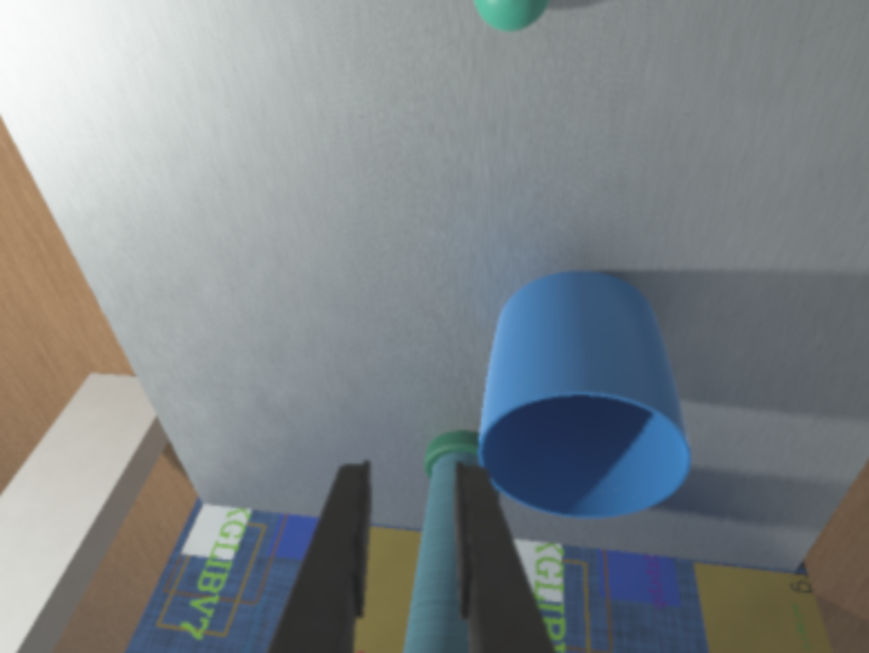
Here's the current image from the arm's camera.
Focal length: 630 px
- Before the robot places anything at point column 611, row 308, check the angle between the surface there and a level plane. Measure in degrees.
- 86°
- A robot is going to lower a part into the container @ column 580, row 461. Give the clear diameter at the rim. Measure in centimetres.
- 13.4 cm
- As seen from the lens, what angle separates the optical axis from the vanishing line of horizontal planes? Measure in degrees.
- 47°
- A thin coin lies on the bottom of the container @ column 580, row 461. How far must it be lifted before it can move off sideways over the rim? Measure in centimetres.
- 12.5 cm
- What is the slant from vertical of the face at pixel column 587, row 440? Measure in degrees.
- 3°
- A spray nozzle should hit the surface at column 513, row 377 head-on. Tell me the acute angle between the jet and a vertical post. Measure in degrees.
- 89°
